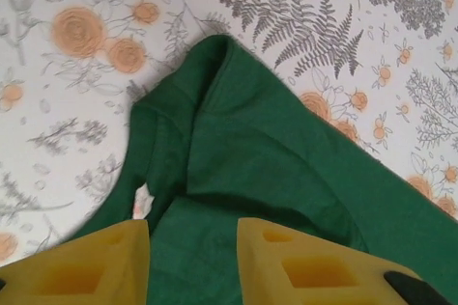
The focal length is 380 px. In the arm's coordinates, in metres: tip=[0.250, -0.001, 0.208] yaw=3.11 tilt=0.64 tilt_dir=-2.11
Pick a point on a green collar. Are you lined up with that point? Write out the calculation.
Green collar: at (261, 154)
Where the gripper would land, going straight down: (101, 169)
Offset right in the picture ~ 0.130 m
Offset up in the picture ~ 0.007 m
Picture right, in the arm's axes = (cos(yaw), sin(yaw)) = (cos(3.11), sin(3.11)) = (-1.000, 0.032)
Picture up, in the arm's axes = (-sin(yaw), cos(yaw)) = (-0.032, -1.000)
Move = offset right * picture right + offset up * picture up = 0.130 * (-1.000, 0.032) + 0.007 * (-0.032, -1.000) = (-0.130, -0.003) m
Goal = tip + move = (0.250, -0.001) + (-0.130, -0.003) = (0.120, -0.004) m
Length of the move = sqrt((-0.130)**2 + (-0.003)**2) = 0.130 m
Lined up (within 0.02 m)? 0.130 >= 0.02, so no
